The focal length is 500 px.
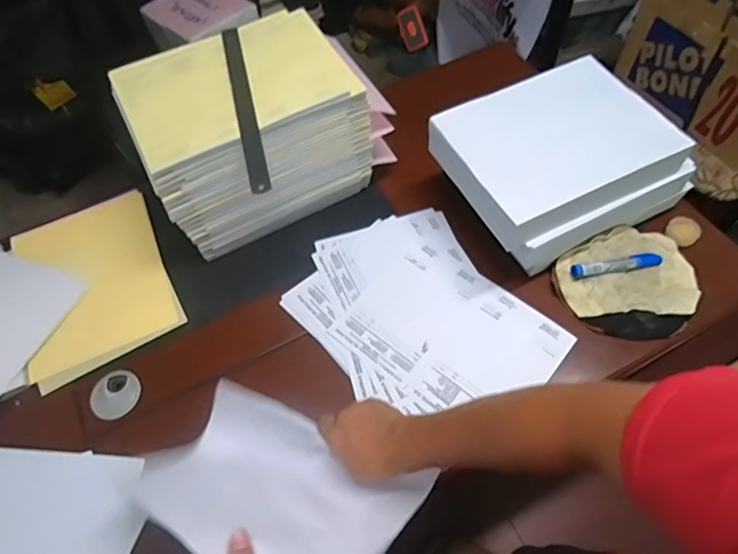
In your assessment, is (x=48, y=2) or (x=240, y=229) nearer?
(x=240, y=229)

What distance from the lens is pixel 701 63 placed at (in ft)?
3.850

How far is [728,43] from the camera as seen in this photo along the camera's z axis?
110.7 cm

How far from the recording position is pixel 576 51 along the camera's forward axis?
177.1cm

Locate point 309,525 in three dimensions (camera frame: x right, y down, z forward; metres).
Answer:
(-0.063, 0.262, 0.527)

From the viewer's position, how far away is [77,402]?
27.08 inches

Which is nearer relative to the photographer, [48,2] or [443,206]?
[443,206]

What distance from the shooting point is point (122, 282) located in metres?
0.778

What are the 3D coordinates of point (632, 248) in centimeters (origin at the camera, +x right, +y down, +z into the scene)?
(39.1, -4.3, 74.0)

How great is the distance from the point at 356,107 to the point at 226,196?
0.730 ft

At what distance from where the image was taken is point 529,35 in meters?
1.573

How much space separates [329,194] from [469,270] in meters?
0.257

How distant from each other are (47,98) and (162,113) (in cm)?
124.3

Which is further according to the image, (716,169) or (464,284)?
(716,169)

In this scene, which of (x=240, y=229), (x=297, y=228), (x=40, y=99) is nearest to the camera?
(x=240, y=229)

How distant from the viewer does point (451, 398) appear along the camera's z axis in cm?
66.1

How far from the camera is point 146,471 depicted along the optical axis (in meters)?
0.656

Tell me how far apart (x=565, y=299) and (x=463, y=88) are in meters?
0.592

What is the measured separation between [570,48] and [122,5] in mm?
1488

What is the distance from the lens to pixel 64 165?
70.78 inches

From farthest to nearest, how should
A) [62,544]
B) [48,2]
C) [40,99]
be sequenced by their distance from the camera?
[40,99] > [48,2] > [62,544]

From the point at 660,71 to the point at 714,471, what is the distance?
1.330 meters

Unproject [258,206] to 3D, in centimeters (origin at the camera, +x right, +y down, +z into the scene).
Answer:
(-16.6, -10.5, 74.8)
